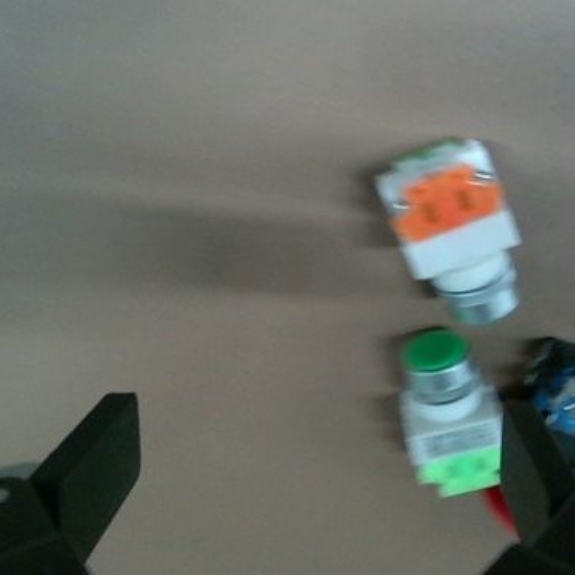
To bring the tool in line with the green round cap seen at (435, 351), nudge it right.
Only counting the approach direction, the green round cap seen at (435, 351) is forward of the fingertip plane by 7.5 centimetres.
